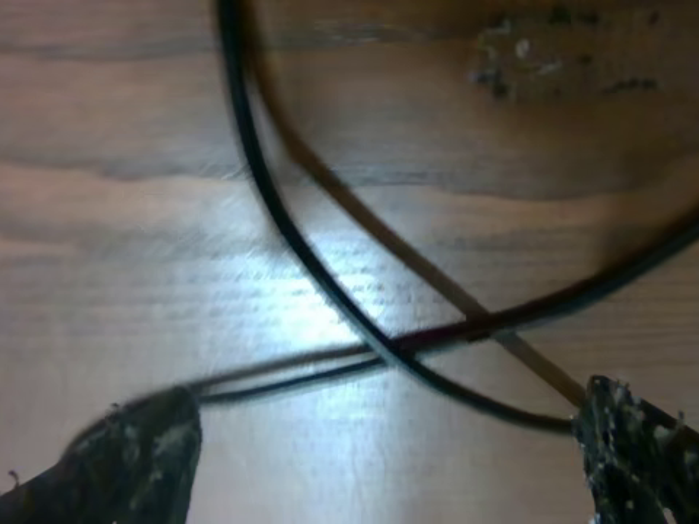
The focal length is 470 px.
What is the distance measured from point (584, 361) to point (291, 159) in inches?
3.78

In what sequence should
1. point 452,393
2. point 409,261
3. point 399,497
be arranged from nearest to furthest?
point 409,261 < point 452,393 < point 399,497

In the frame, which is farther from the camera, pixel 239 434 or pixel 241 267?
pixel 239 434

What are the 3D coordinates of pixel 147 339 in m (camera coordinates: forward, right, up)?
(0.139, -0.058, -0.022)

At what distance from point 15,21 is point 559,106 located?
0.113 metres

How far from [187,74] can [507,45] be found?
0.066m

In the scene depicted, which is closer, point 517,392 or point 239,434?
point 517,392

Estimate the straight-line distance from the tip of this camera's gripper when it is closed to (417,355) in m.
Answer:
0.041

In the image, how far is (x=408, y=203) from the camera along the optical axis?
110mm

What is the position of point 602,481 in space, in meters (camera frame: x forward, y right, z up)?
(0.085, 0.048, -0.041)

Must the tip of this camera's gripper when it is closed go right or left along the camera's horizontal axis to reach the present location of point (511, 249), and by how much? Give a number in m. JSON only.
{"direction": "right", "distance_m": 0.034}

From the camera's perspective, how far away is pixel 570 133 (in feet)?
0.321

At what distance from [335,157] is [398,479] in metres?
0.114

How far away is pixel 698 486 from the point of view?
0.059 meters

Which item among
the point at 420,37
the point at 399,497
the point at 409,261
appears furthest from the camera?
the point at 399,497

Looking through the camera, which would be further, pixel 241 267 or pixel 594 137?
pixel 241 267

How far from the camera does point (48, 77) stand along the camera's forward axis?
0.342 feet

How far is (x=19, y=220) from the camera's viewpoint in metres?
0.123

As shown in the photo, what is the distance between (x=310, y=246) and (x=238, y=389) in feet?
0.184

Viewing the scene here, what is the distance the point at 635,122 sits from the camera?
0.095m

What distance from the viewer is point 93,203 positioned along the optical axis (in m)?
0.118

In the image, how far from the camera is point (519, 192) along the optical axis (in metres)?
0.106

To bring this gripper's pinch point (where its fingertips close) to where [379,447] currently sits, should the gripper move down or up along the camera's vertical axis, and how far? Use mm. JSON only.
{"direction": "down", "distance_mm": 26}

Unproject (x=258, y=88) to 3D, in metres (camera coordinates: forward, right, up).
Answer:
(0.100, -0.019, 0.037)

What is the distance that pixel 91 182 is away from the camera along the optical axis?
11.6 centimetres

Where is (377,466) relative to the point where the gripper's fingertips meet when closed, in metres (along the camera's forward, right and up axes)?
(0.064, 0.004, -0.034)

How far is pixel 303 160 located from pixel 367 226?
0.071 feet
